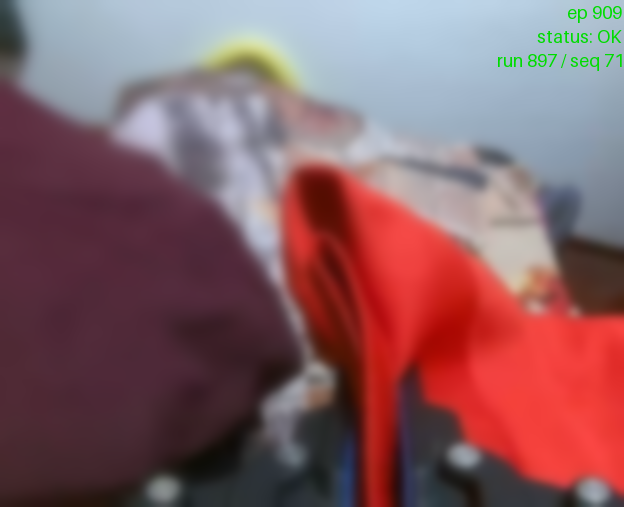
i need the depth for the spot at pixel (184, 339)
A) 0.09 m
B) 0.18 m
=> B) 0.18 m
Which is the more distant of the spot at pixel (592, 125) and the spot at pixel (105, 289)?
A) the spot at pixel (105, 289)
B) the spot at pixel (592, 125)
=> B) the spot at pixel (592, 125)
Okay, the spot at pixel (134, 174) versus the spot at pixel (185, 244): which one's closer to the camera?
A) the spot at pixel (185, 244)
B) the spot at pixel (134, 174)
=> A) the spot at pixel (185, 244)
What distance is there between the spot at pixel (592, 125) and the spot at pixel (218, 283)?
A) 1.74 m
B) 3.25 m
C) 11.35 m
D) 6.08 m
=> A) 1.74 m
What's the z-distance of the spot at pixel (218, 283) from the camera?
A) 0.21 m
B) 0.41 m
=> A) 0.21 m
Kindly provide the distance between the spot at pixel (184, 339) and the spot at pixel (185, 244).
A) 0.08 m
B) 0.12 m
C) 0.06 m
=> C) 0.06 m
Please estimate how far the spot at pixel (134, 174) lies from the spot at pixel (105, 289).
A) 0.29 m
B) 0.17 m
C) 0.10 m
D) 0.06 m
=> C) 0.10 m
